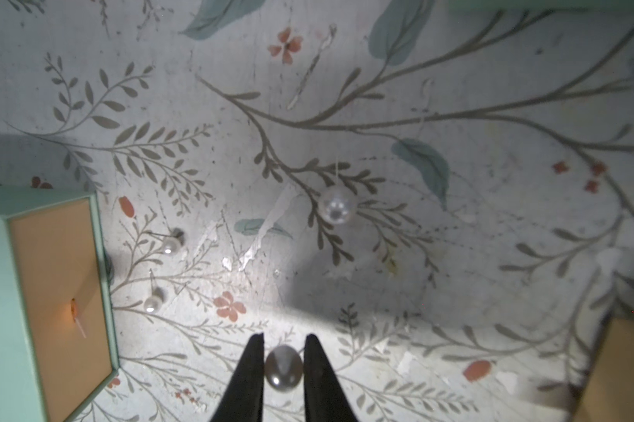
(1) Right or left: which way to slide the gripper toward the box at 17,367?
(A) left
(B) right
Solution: (A) left
